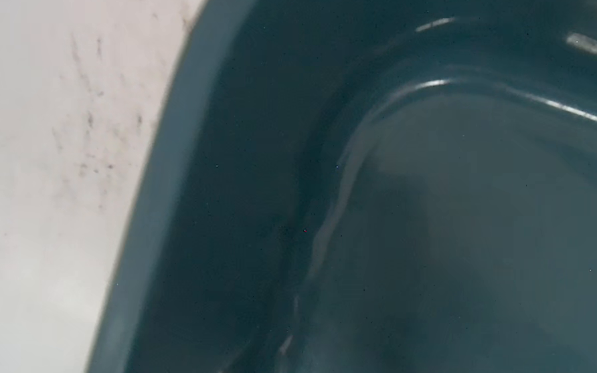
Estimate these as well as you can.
Taking depth into account, what's the distance between the spot at pixel 360,345 and the spot at pixel 7,60? Use a full sentence.
The segment joining the spot at pixel 360,345 and the spot at pixel 7,60 has a length of 4.7 in.

Is the spot at pixel 152,346 more than 6 in from where the picture was taken? True or false?
False.

Camera-wise, the spot at pixel 547,335 or the spot at pixel 195,48, which is closer? Use a full sentence.
Out of the spot at pixel 547,335 and the spot at pixel 195,48, closest to the camera is the spot at pixel 195,48.

In this picture, how far from the camera is the spot at pixel 35,49? Use a full sentence.
The distance from the camera to the spot at pixel 35,49 is 5.8 in.

How far is the spot at pixel 152,346 from the spot at pixel 35,49? Use a full sentence.
The straight-line distance between the spot at pixel 152,346 and the spot at pixel 35,49 is 4.1 in.

